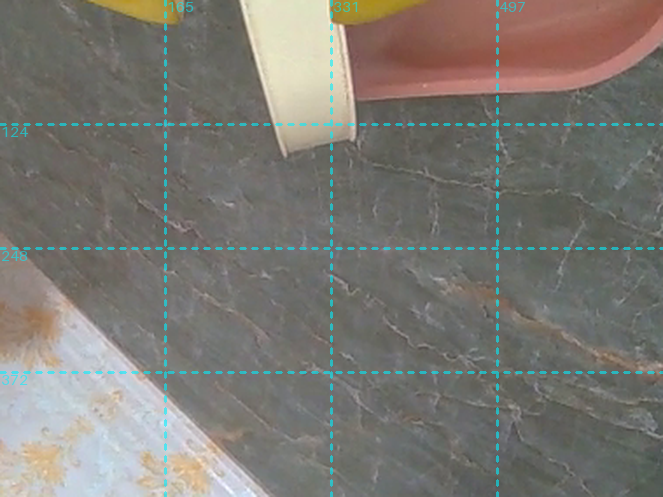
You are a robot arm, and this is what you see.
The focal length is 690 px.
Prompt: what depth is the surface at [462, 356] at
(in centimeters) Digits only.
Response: 28.0

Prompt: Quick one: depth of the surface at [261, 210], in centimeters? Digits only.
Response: 30.0

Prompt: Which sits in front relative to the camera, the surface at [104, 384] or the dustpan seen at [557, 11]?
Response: dustpan seen at [557, 11]

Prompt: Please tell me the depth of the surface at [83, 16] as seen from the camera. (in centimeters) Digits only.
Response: 29.5

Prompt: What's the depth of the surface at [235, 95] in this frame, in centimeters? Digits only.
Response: 27.1

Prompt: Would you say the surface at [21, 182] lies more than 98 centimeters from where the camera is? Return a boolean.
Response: False

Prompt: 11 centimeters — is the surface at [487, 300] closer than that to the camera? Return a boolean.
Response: False

